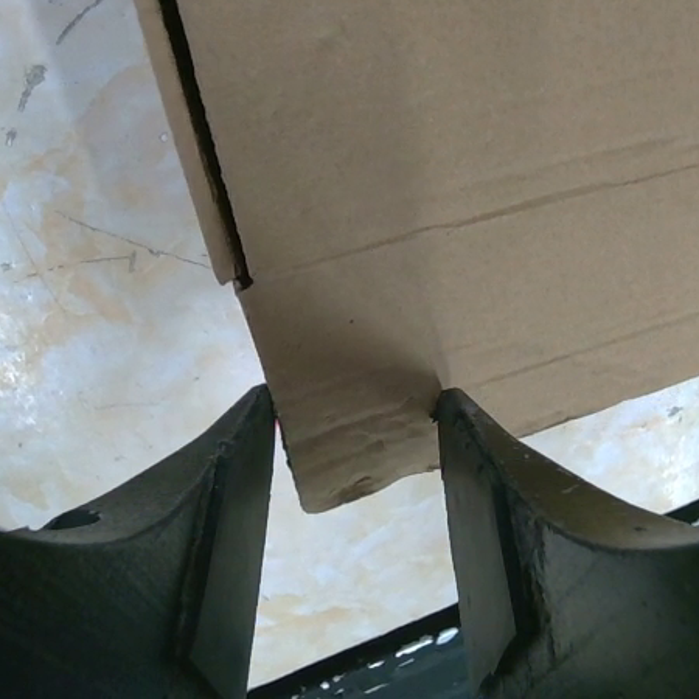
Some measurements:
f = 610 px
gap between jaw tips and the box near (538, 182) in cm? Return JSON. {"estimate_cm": 6.6}
